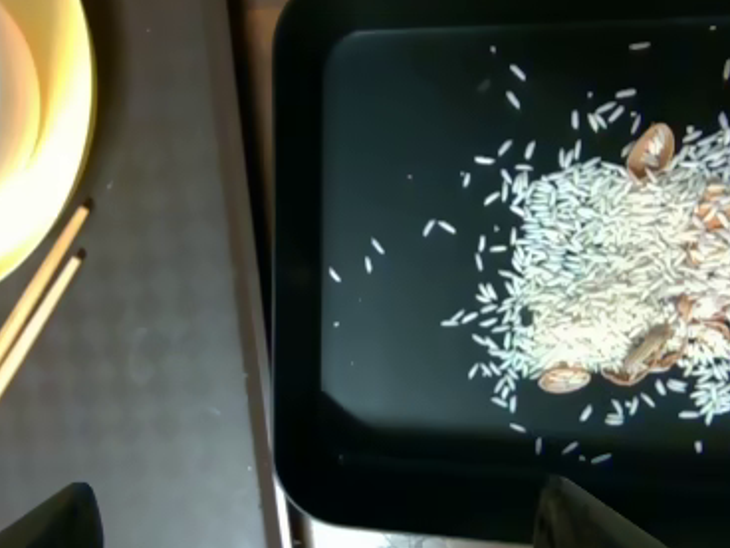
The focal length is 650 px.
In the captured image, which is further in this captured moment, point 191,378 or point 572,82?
point 191,378

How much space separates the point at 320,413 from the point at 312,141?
107 millimetres

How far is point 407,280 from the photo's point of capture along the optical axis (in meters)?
0.250

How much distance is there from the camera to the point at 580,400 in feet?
0.815

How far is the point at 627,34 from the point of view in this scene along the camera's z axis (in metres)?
0.233

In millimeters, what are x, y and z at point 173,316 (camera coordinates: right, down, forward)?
(-80, 18, 261)

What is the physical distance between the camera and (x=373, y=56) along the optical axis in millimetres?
242

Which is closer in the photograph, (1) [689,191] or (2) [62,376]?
(1) [689,191]

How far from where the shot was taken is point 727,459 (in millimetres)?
246

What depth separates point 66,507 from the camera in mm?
83

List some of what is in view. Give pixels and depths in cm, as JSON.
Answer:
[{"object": "black tray", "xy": [391, 344], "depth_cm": 25.4}]

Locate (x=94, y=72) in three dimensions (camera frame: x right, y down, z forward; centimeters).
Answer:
(-10.5, -7.8, 24.3)

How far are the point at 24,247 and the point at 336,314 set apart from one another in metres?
0.131

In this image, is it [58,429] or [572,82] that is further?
[58,429]

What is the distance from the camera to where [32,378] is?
27.1 cm

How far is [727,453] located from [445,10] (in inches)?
7.48

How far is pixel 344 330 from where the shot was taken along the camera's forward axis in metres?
0.255

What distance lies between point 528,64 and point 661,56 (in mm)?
44
